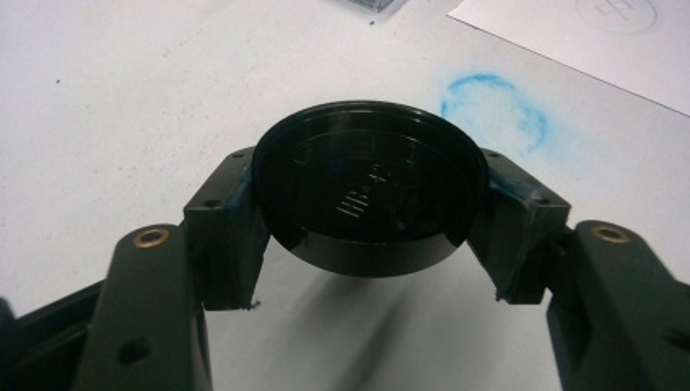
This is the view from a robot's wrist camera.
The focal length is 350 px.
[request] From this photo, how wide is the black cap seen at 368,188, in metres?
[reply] The real width of the black cap seen at 368,188 is roughly 0.057 m.
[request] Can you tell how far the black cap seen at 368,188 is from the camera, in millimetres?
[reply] The black cap seen at 368,188 appears at a camera distance of 94 mm.
